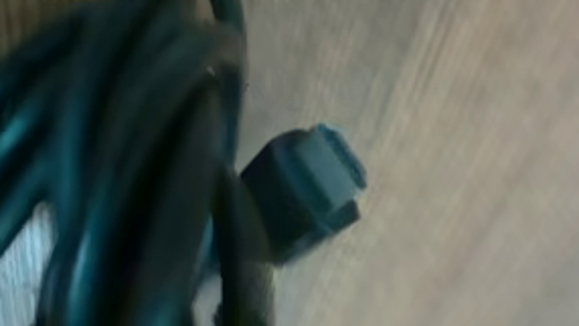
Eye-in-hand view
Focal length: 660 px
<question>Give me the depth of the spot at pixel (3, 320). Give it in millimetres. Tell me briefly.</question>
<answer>Close to 205 mm.</answer>
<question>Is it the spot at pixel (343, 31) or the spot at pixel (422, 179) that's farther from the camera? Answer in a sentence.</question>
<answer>The spot at pixel (422, 179) is more distant.</answer>
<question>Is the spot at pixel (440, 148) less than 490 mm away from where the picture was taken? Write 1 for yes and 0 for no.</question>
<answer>1</answer>
